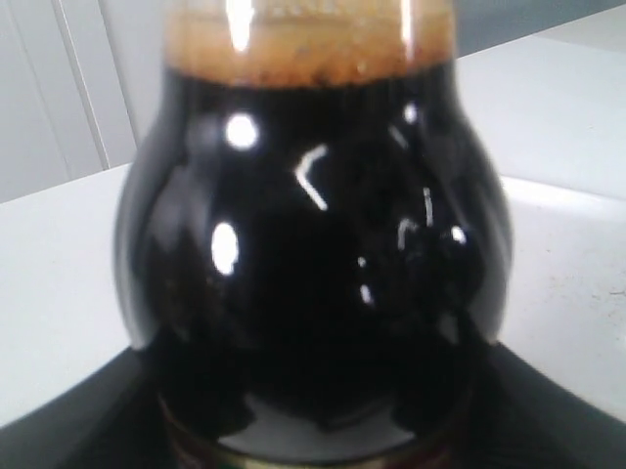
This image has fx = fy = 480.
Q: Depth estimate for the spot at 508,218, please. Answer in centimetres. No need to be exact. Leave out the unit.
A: 35
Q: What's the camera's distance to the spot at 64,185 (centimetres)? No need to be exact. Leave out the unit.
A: 42
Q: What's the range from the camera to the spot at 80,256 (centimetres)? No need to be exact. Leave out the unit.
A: 34
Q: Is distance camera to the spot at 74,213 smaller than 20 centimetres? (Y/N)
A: N
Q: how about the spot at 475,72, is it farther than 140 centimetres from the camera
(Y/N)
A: N
